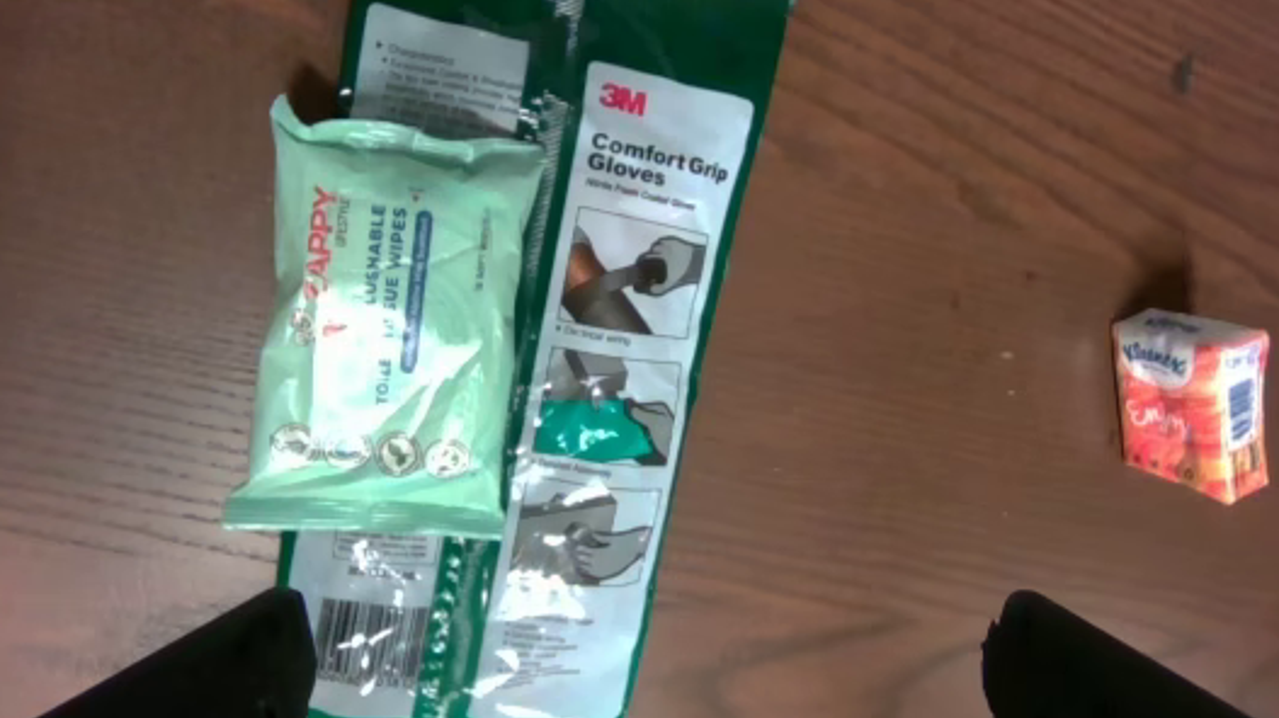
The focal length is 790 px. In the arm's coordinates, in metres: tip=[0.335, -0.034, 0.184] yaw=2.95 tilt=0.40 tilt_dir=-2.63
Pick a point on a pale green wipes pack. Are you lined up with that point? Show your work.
Pale green wipes pack: pixel (387, 321)
Spot straight below the gripper: (487, 367)
Gap right in the image: about -0.029 m
Gap up in the image: about 0.016 m
Image right, in the arm's axes = (cos(yaw), sin(yaw)) = (cos(2.95), sin(2.95)) = (-0.982, 0.190)
Image up, in the arm's axes = (-sin(yaw), cos(yaw)) = (-0.190, -0.982)
Move = gap right * image right + gap up * image up = -0.029 * (-0.982, 0.190) + 0.016 * (-0.190, -0.982) = (0.025, -0.021) m
Goal = tip + move = (0.335, -0.034) + (0.025, -0.021) = (0.360, -0.055) m
Length of the move = sqrt(0.025^2 + (-0.021)^2) = 0.033 m
Lined up (within 0.02 m)? 0.033 >= 0.02, so no
